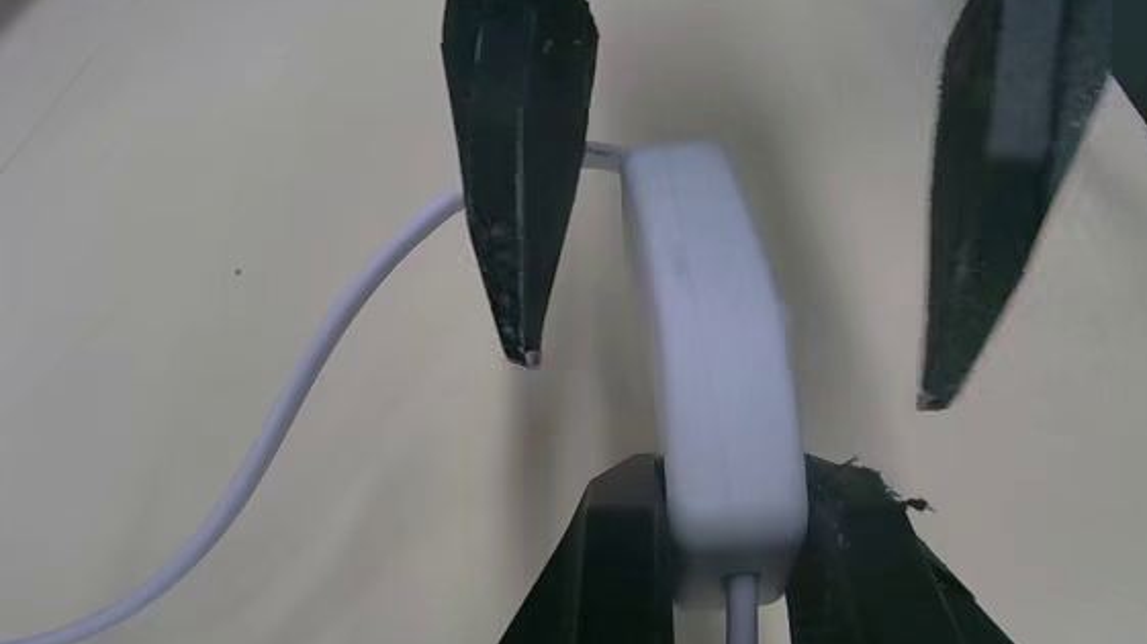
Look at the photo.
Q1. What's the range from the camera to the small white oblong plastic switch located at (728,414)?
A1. approx. 7.9 cm

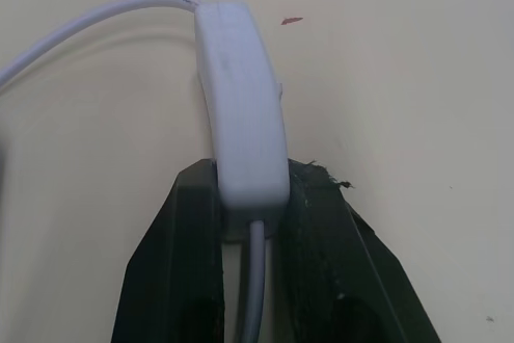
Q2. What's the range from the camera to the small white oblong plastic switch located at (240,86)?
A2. approx. 8.8 cm

